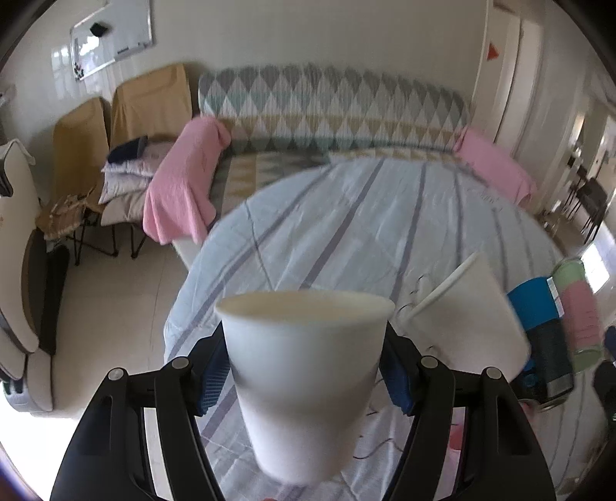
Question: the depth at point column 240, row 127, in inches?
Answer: 39.2 in.

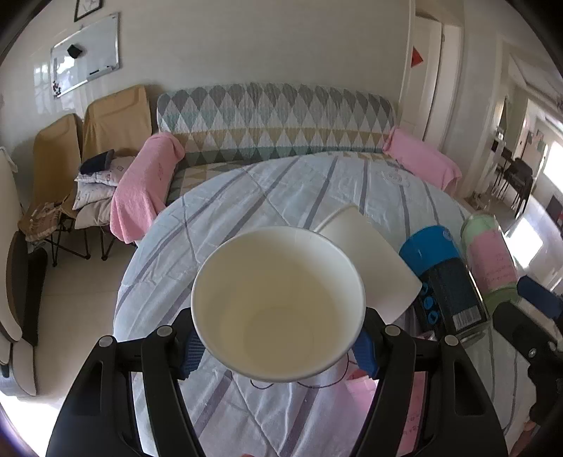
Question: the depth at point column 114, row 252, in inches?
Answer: 43.6 in.

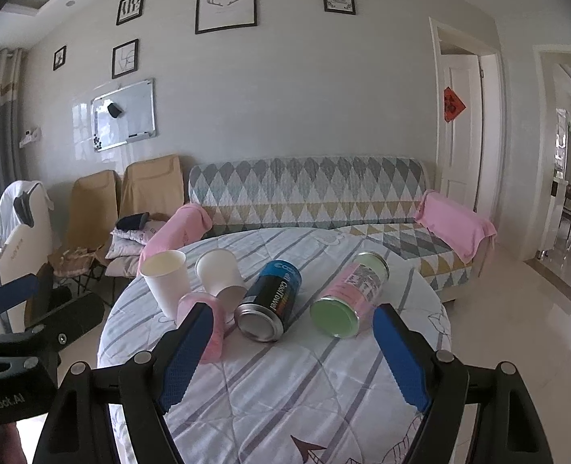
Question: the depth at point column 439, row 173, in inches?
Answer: 69.1 in.

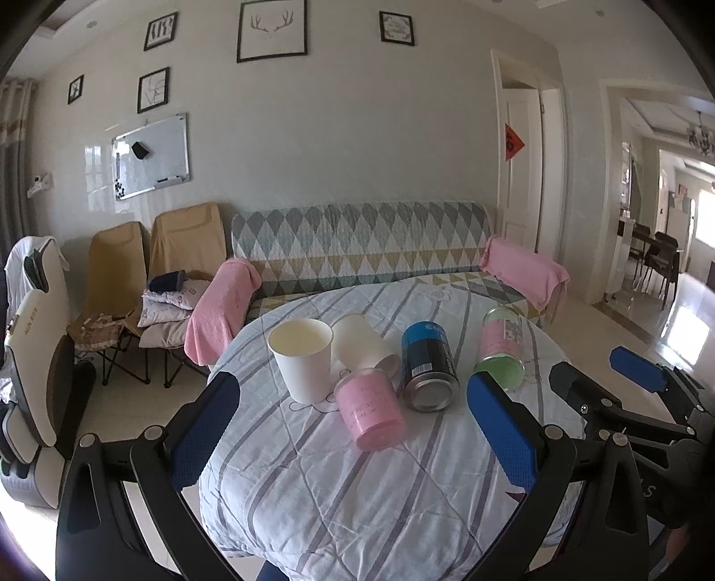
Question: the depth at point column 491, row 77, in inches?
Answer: 55.3 in.

